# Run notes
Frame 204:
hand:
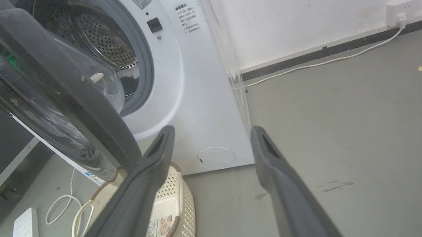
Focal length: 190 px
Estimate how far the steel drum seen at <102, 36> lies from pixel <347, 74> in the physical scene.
around 872 mm
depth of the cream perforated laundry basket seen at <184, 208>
around 459 mm
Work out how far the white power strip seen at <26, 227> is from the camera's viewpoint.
around 743 mm
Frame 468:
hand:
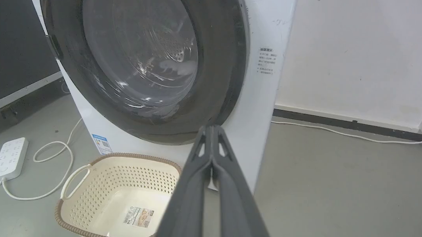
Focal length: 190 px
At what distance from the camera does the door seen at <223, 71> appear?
around 336 mm
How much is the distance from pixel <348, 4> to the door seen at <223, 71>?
around 672 mm
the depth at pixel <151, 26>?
around 423 mm
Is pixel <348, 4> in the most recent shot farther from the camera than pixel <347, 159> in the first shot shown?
yep
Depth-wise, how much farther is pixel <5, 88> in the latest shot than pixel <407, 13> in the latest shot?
around 233 mm
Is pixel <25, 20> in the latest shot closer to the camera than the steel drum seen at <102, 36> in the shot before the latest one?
nope
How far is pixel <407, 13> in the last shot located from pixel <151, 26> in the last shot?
around 853 mm
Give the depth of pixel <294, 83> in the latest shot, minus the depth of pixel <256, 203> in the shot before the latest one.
362 mm
